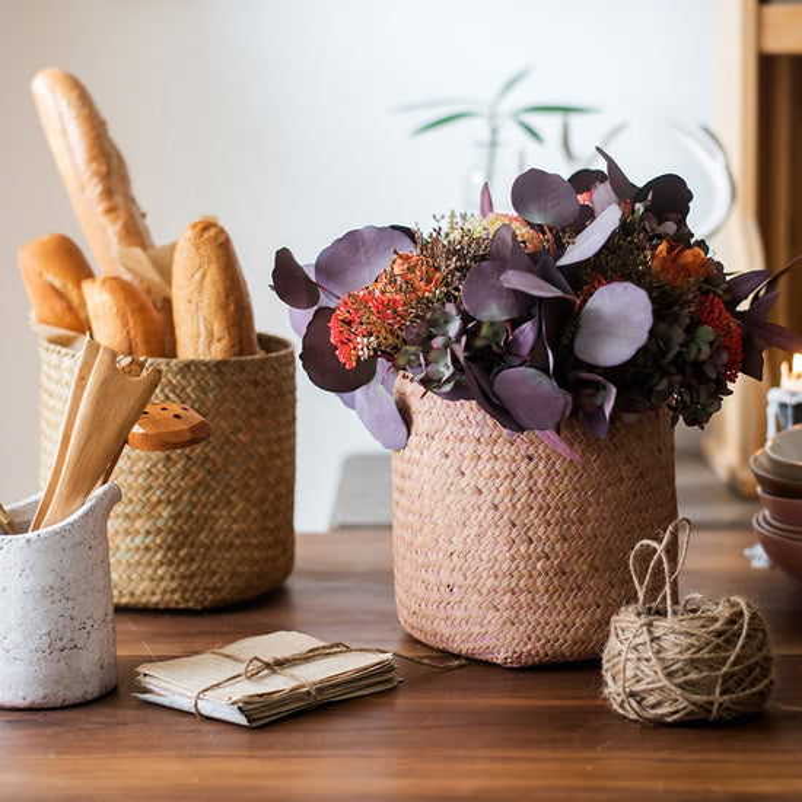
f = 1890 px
### the depth at the surface at [146, 467]? Report lengths in metres.
About 1.56 m.

### am i right that the baguette seen at [95, 183] is further from camera than the ball of twine seen at [684, 651]
(yes/no)
Yes.

### Tell me how far into the scene the woven basket with bread seen at [199, 357] sits, measured from the camera. Report lengths in metres.
About 1.57 m.

